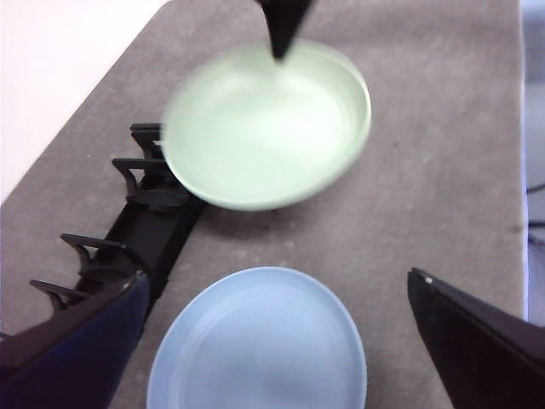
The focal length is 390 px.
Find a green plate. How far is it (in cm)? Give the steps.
Location: (261, 131)
Opposite edges: (163, 146), (369, 107)
Span in pixels = sqrt((369 - 163)^2 + (146 - 107)^2) = 210 px
Actual span: about 20.0 cm
Distance = focal length * actual span / span in pixels = 390 * 20.0 / 210 = 37.1 cm
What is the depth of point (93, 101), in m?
0.791
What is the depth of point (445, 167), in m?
0.413
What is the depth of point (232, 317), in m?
0.391
